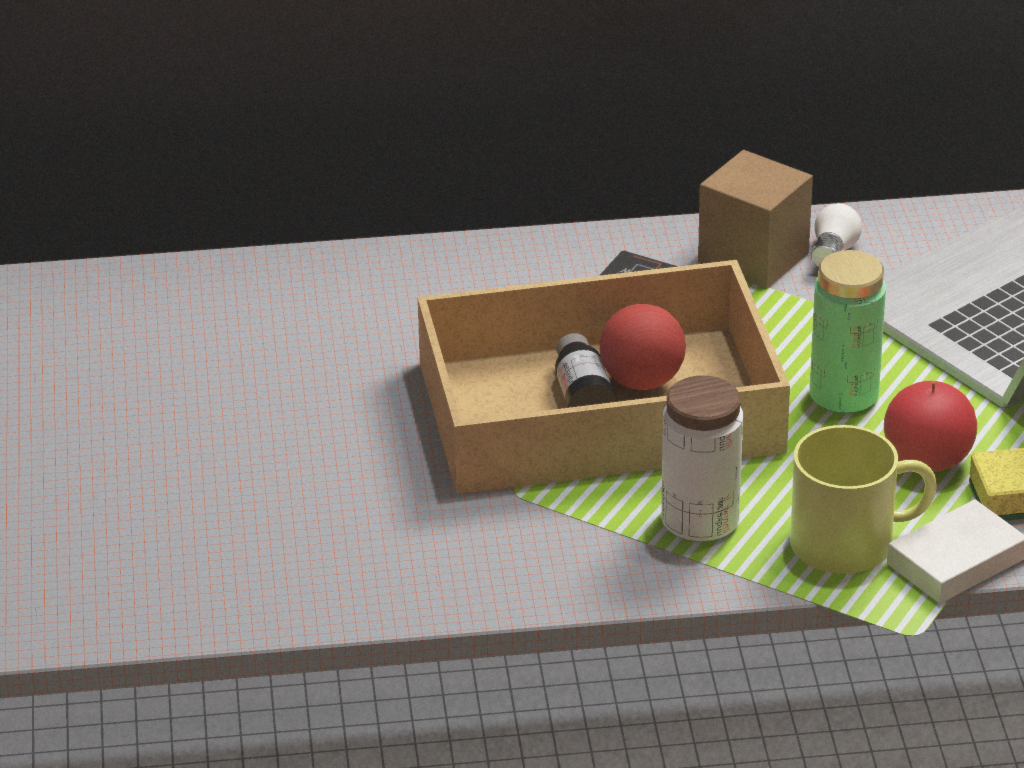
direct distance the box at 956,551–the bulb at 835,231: 0.48 m
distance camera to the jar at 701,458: 2.90 m
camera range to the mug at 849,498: 2.88 m
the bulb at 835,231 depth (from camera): 3.28 m
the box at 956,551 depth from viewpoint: 2.91 m
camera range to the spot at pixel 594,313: 3.17 m
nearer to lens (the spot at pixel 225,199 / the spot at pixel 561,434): the spot at pixel 561,434
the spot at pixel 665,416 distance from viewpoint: 2.91 m
